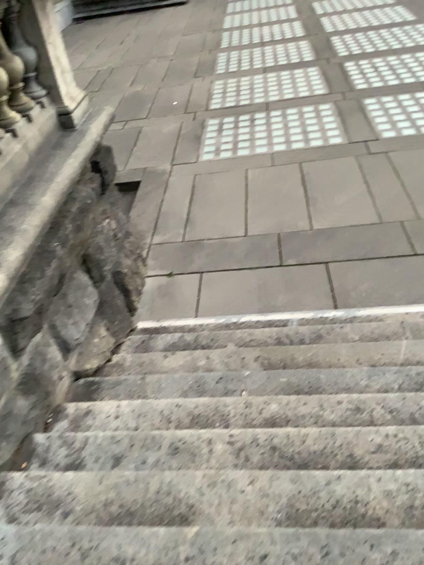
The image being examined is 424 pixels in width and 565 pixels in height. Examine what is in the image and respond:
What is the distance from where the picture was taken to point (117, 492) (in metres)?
2.15

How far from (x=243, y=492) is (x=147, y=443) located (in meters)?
0.64

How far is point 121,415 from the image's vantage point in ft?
9.16

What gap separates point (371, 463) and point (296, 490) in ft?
1.31

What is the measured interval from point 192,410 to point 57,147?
2055 mm

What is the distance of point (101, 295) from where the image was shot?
375 centimetres

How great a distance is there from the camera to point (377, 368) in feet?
10.0

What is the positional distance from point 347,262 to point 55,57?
3.20 m

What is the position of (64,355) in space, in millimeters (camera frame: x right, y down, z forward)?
(-979, 526, 3113)

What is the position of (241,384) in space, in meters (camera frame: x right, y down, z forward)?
(0.19, 0.69, 3.01)

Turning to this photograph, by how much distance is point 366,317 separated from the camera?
13.0 feet

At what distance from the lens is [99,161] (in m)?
3.95

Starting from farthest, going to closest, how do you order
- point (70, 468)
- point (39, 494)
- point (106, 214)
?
1. point (106, 214)
2. point (70, 468)
3. point (39, 494)

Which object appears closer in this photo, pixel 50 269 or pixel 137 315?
pixel 50 269

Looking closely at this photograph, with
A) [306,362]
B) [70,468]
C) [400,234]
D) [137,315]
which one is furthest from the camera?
[400,234]

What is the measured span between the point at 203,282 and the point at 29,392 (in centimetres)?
251

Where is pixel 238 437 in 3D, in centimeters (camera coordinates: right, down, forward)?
(15, 85, 247)

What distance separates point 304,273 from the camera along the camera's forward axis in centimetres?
471

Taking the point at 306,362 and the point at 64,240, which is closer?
the point at 64,240

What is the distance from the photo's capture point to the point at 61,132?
348 centimetres

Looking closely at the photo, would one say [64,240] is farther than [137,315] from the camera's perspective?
No

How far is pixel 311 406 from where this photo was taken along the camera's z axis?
8.85 feet

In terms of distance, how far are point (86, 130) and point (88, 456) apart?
246 centimetres
